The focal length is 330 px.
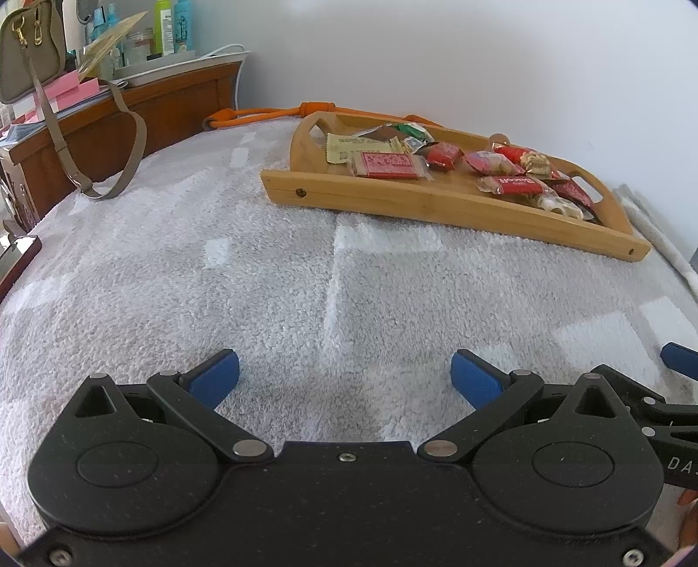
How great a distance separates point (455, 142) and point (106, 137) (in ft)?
1.706

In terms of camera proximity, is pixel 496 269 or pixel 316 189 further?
pixel 316 189

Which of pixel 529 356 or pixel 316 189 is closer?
pixel 529 356

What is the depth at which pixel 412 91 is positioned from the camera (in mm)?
507

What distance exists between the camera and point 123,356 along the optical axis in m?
0.145

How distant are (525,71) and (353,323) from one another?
514 mm

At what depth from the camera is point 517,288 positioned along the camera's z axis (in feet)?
0.645

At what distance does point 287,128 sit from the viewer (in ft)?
1.415

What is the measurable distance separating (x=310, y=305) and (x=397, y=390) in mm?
66

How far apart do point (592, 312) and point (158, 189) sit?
39.5 cm

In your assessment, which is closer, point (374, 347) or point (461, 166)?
point (374, 347)

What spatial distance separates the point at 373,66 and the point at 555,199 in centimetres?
42.3

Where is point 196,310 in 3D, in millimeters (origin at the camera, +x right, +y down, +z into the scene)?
(-85, 20, 170)

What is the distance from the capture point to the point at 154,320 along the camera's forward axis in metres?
0.163

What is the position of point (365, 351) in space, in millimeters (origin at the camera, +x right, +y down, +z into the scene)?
(9, 37, 157)

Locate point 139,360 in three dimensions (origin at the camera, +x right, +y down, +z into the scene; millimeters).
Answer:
(-111, 45, 144)

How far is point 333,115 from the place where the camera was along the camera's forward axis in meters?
0.400

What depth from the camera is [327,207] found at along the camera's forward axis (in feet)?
0.797

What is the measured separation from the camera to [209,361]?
11.9 cm

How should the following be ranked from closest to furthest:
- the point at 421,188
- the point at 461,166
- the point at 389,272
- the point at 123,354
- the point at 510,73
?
the point at 123,354 → the point at 389,272 → the point at 421,188 → the point at 461,166 → the point at 510,73

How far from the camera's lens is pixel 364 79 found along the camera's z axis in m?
0.530

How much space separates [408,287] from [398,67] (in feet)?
1.593

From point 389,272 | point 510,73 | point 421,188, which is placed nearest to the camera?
point 389,272
